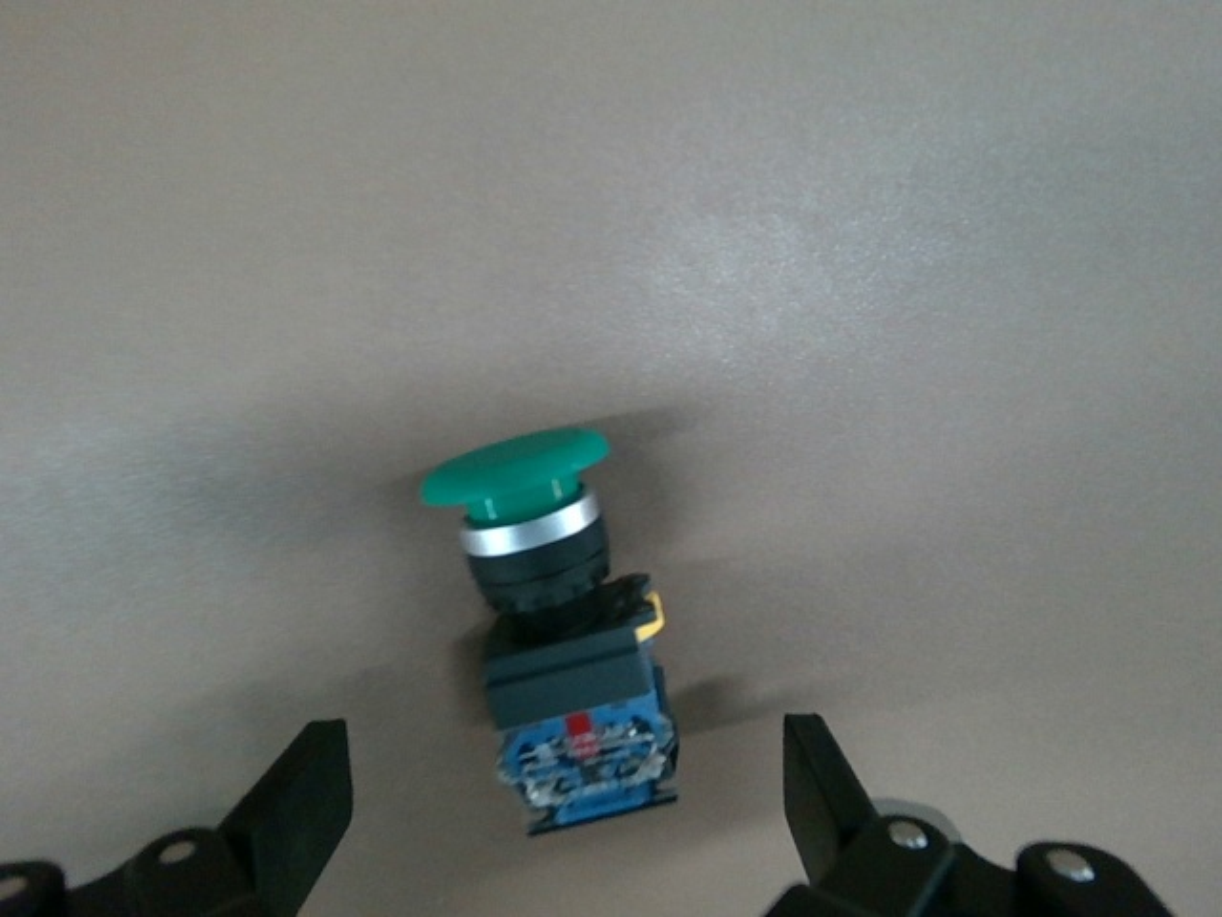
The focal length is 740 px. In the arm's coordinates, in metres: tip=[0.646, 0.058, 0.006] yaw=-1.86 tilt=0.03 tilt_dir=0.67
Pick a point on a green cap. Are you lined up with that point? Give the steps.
Green cap: pixel (520, 478)
Where the gripper would land: (566, 730)
Gap right in the picture ≈ -0.008 m
Gap up in the picture ≈ 0.057 m
Picture right, in the arm's axes = (cos(yaw), sin(yaw)) = (cos(-1.86), sin(-1.86)) = (-0.285, -0.958)
Picture up, in the arm's axes = (-sin(yaw), cos(yaw)) = (0.958, -0.285)
Move = gap right × picture right + gap up × picture up = -0.008 × (-0.285, -0.958) + 0.057 × (0.958, -0.285) = (0.057, -0.009) m
Target = tip + move = (0.646, 0.058) + (0.057, -0.009) = (0.703, 0.049) m
Length of the move = √(0.057² + (-0.009)²) = 0.058 m
Lined up (within 0.02 m)? 0.058 ≥ 0.02, so no
